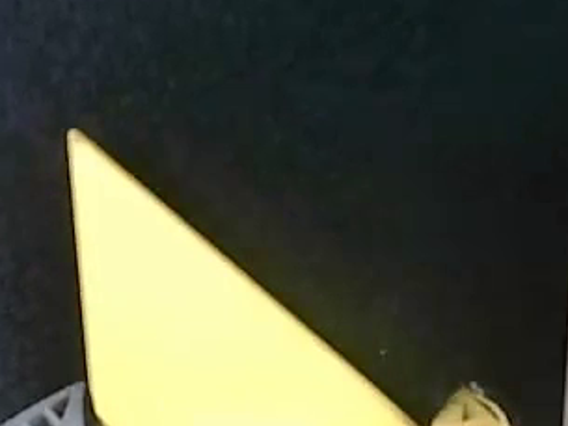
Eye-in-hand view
Guess how far the yellow triangle @ (183, 350) is from the lens. -> 108 mm
What's the depth of pixel (73, 417) in this frame? -> 105 mm
Is pixel (557, 6) at less than 60 mm from the camera? True or false? -> false
Distance of pixel (496, 56) from the lens? -> 106 mm
